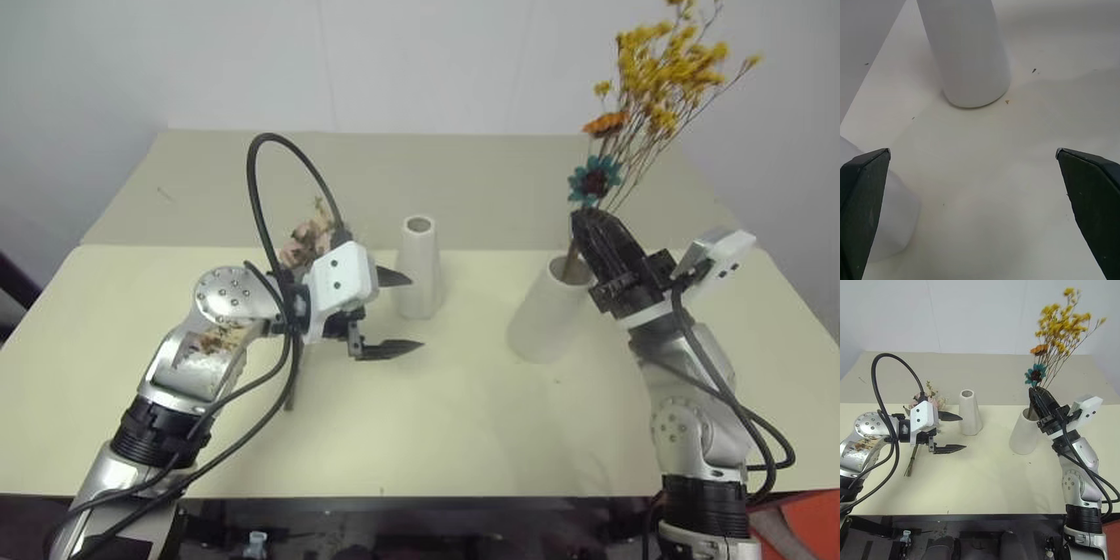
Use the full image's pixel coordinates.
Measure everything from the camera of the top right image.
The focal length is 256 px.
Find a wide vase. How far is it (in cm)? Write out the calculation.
Location: (964, 47)
Opposite edges: (931, 49), (998, 30)
Span in the image = sqrt((998 - 931)**2 + (49 - 30)**2) = 70 px
Physical span ~ 6.7 cm
Distance = focal length * physical span / span in the image = 256 * 6.7 / 70 = 24.5 cm
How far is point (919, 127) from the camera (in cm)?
29.6
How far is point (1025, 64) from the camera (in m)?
0.30
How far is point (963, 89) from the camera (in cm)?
26.4
